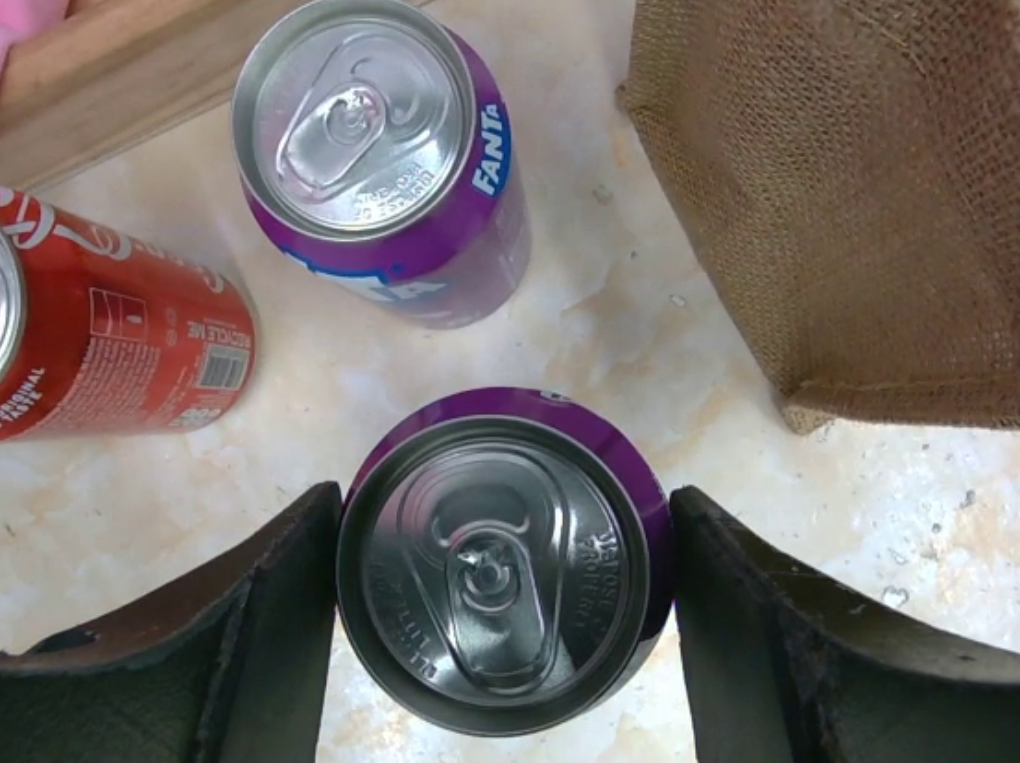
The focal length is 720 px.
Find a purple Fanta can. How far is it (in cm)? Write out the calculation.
Location: (371, 118)
Edges: (245, 190), (511, 139)
Span in pixels = √((511 - 245)² + (190 - 139)²) = 271 px
Physical span ≈ 6.0 cm
Distance from the camera = focal length × physical span / span in pixels = 720 × 6.0 / 271 = 15.9 cm
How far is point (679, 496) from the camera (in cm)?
13.7
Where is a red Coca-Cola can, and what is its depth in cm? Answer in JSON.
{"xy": [56, 325], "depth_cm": 16.6}
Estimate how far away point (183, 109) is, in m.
0.271
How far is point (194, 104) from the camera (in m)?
0.271
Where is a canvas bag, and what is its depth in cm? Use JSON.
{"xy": [858, 135], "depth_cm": 14.4}
